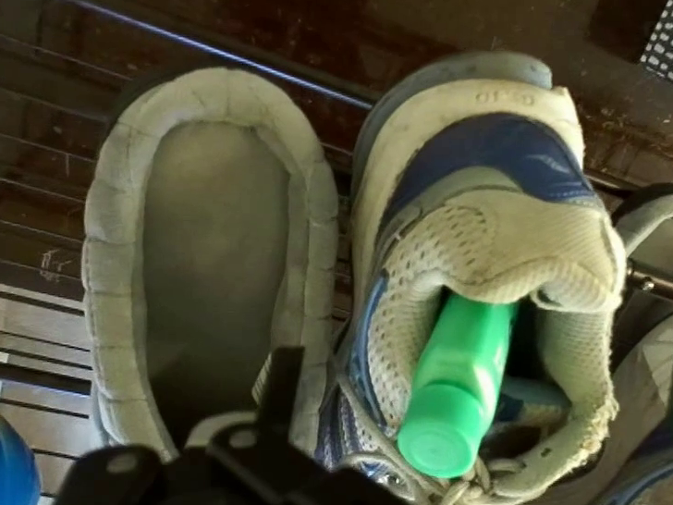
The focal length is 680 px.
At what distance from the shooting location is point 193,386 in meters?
0.294

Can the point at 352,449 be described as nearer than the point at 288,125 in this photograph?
No

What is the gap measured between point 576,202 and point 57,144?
0.503 metres

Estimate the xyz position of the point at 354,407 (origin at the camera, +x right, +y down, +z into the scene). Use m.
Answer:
(0.007, 0.061, 0.262)

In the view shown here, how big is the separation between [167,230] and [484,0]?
1.352ft

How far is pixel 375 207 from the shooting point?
0.247 metres

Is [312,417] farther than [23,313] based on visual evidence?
No

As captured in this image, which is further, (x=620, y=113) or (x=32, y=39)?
(x=620, y=113)

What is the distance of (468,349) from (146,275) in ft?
0.416

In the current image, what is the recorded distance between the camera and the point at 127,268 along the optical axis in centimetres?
23.9

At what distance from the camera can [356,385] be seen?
263mm

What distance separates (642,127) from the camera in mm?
621

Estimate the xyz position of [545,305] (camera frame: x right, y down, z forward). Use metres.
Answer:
(0.061, 0.016, 0.195)

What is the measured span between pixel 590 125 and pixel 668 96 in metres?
0.074

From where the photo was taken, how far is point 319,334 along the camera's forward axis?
25.7 cm

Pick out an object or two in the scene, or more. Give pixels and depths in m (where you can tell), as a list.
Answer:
- green bottle (465, 372): 0.191 m
- grey slipper (212, 253): 0.258 m
- matching sneaker (659, 367)
- shoe (495, 151): 0.204 m

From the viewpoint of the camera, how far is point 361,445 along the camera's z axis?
28.2cm

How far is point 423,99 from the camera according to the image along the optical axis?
23.6cm
